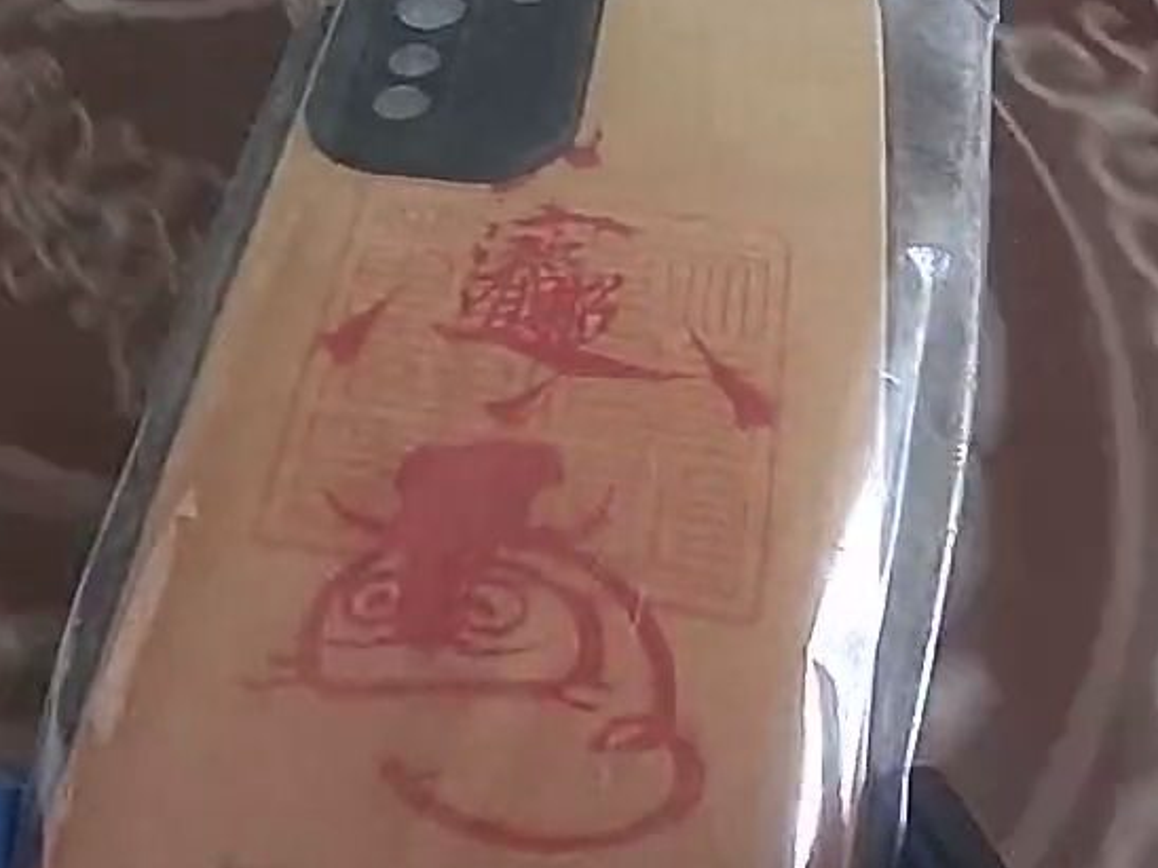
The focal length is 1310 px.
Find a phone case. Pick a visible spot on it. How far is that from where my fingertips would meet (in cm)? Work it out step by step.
Where the fingertips would meet: pixel (436, 805), depth ~ 12.9 cm
Phone case: pixel (446, 837), depth ~ 9.4 cm
Ahead = object depth - fingertip depth = 9.4 - 12.9 = -3.5 cm
Right of the fingertips ~ 0.0 cm
Down from the fingertips ~ -0.7 cm
Distance = sqrt(ahead**2 + right**2 + down**2) = sqrt((-3.5)**2 + 0.0**2 + (-0.7)**2) = 3.6 cm
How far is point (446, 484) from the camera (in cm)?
10.9
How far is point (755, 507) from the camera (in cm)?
10.8
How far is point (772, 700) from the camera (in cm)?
9.9
